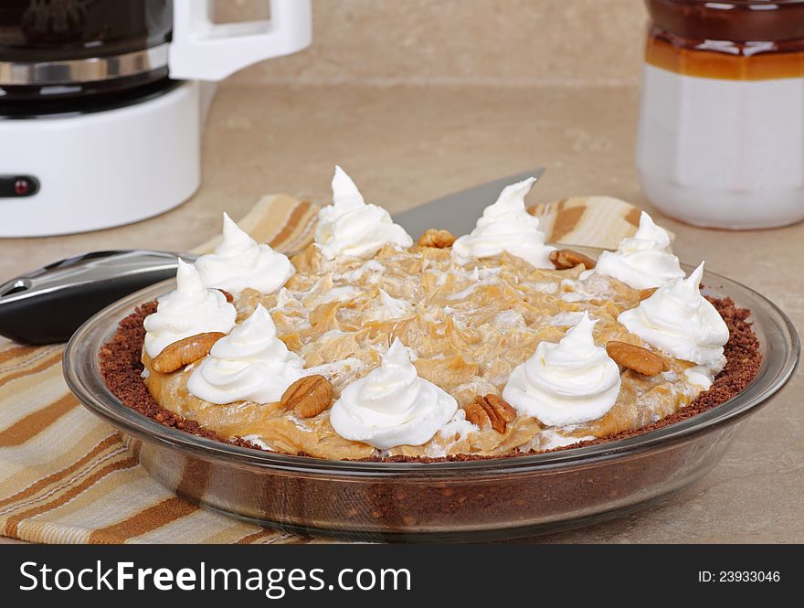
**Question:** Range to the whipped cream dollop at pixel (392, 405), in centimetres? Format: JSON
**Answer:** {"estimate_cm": 56.4}

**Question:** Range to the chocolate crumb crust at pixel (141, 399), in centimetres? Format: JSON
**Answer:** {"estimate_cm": 60.6}

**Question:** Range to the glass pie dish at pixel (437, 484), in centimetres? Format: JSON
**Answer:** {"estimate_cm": 53.9}

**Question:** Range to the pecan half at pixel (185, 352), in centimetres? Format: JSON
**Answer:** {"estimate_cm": 61.3}

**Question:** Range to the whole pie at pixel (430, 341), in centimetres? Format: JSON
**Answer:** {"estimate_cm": 62.4}

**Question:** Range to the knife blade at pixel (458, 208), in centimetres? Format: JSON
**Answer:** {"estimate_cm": 83.4}

